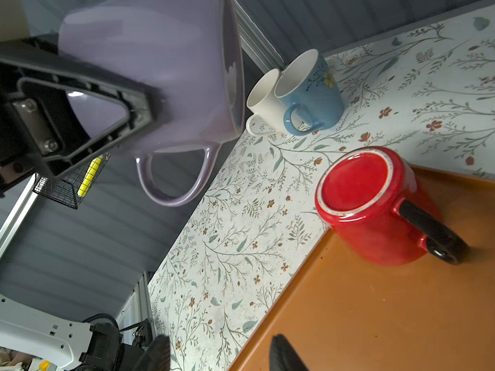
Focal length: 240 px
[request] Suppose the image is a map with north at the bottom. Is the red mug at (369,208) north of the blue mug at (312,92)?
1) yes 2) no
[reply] 1
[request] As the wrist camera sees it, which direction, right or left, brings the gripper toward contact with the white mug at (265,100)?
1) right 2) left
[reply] 1
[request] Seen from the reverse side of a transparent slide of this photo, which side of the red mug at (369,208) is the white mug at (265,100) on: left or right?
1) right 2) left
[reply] 1
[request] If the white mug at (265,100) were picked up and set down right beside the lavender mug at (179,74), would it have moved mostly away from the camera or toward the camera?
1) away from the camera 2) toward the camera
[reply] 2
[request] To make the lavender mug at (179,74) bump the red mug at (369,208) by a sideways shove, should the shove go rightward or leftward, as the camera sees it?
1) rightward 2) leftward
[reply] 1
